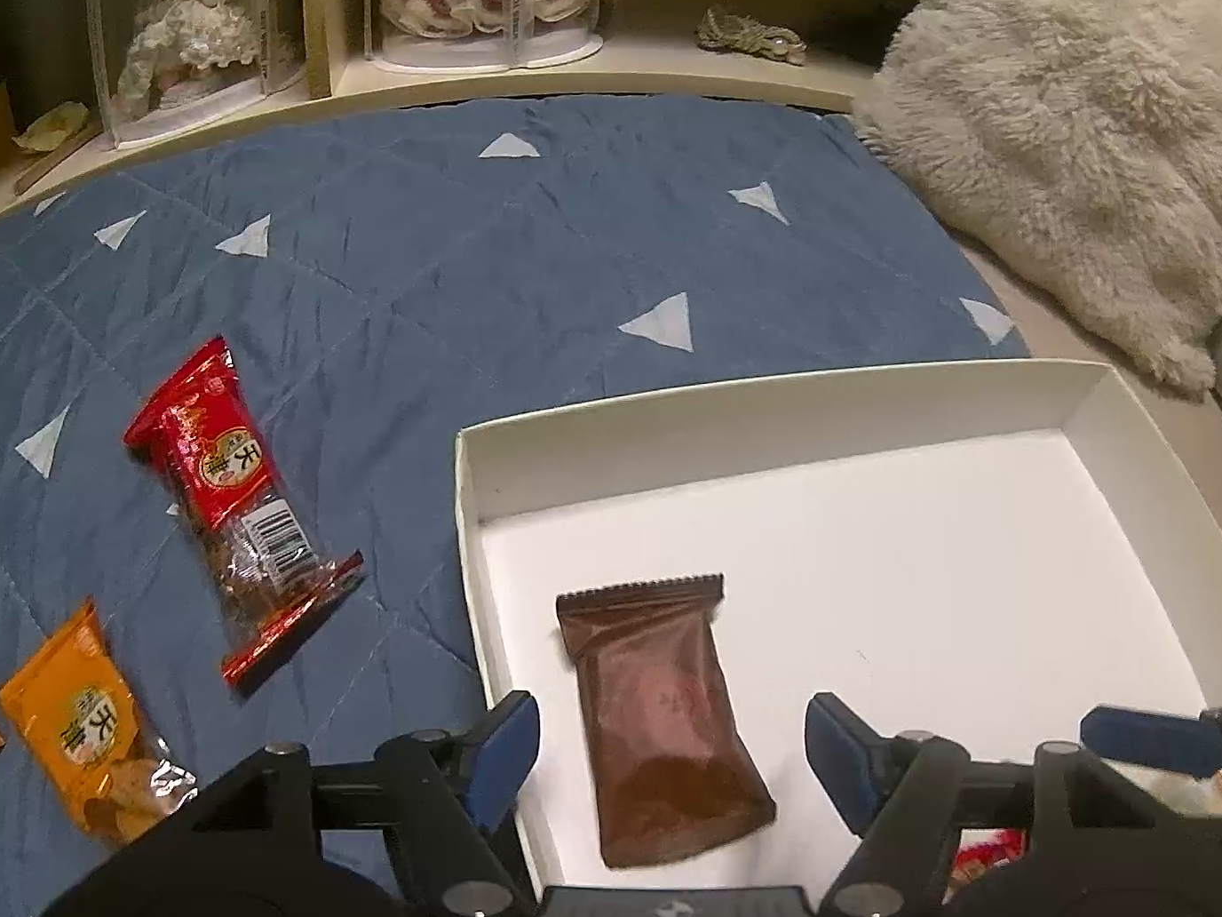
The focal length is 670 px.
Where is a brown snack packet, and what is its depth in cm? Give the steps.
Pixel: (664, 713)
Edges: (642, 582), (693, 857)
Apparent span = sqrt((693 - 642)^2 + (857 - 582)^2) = 280 px
Real span: about 8.9 cm
Distance = focal length * real span / apparent span = 670 * 8.9 / 280 = 21.3 cm
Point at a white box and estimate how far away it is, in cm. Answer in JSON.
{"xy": [1145, 428], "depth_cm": 27.1}
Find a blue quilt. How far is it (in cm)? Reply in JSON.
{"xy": [462, 241], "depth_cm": 29.5}
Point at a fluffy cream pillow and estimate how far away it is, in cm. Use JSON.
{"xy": [1099, 115], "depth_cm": 29.7}
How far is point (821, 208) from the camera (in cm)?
36.5
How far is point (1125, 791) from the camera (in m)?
0.075
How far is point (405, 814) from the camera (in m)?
0.079
